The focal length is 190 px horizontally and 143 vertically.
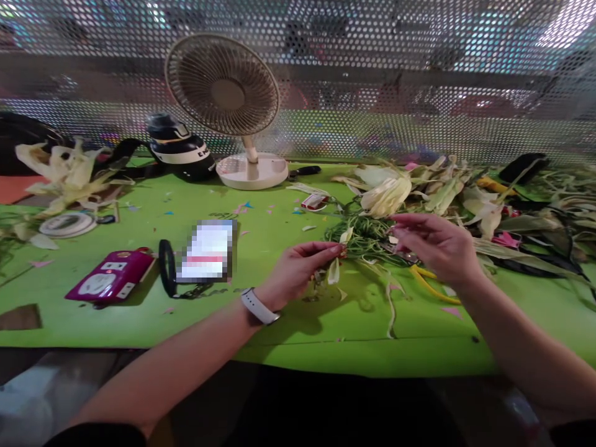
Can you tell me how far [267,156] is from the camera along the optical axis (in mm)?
593

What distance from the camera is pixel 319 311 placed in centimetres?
29.4

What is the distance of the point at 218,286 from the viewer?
34.2 cm

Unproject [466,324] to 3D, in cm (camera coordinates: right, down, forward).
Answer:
(24.9, 19.9, 26.0)

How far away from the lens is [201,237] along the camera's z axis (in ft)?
1.41

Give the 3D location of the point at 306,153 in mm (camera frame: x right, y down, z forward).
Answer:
(30, -304, 643)

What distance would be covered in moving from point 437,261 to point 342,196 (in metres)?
0.33

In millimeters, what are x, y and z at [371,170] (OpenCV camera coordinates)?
(185, -174, 466)

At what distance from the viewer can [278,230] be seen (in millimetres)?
425

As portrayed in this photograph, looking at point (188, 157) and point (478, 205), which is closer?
point (478, 205)

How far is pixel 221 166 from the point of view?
0.56 m

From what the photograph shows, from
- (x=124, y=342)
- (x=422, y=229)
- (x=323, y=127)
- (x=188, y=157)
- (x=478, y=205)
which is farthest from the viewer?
(x=323, y=127)

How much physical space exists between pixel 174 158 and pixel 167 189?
109mm

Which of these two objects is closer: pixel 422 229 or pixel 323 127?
pixel 422 229

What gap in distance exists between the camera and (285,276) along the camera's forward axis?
0.26m

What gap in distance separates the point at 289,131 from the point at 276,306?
28.60 inches

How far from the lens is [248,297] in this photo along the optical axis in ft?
0.82

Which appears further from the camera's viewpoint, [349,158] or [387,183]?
[349,158]

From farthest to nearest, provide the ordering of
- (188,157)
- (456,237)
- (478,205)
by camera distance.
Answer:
1. (188,157)
2. (478,205)
3. (456,237)

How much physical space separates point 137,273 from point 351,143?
738 mm

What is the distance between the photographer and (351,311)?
288mm

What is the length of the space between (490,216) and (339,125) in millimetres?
647

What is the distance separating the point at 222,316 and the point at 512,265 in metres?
0.51
